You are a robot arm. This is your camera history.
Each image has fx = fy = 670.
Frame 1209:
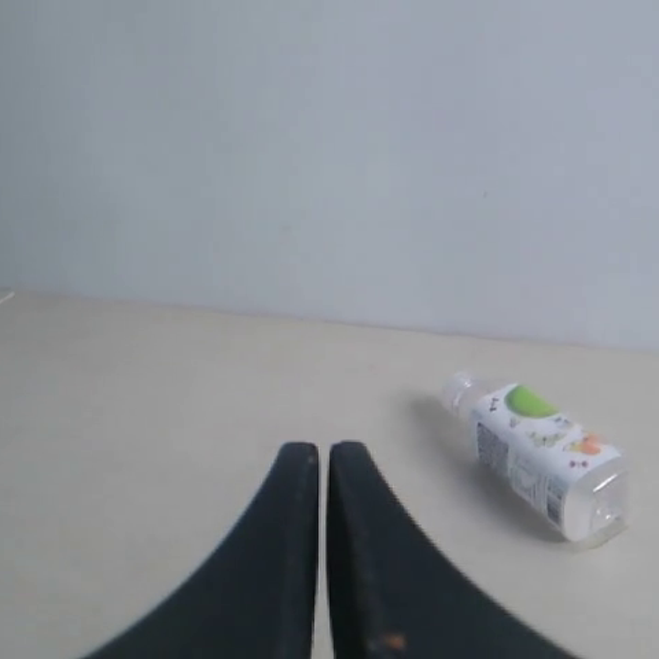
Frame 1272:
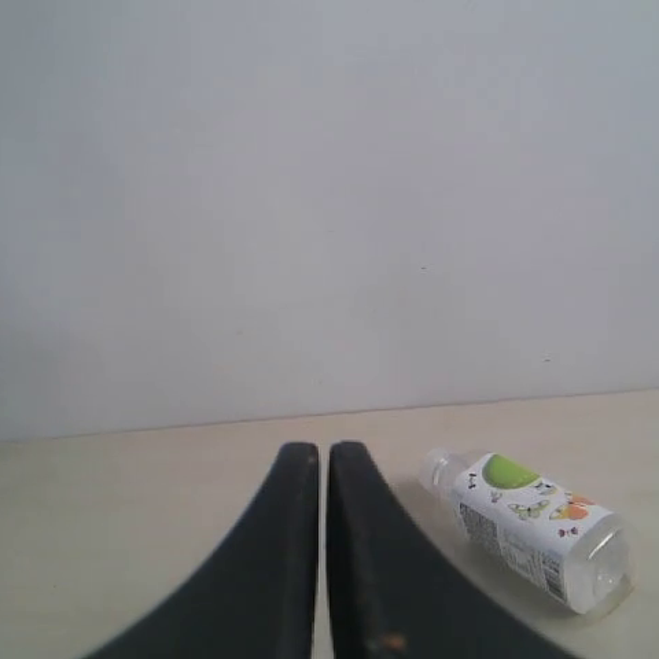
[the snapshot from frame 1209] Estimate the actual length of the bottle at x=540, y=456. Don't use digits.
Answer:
seventeen centimetres
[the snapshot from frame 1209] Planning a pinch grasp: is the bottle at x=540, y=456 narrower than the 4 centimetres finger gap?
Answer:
no
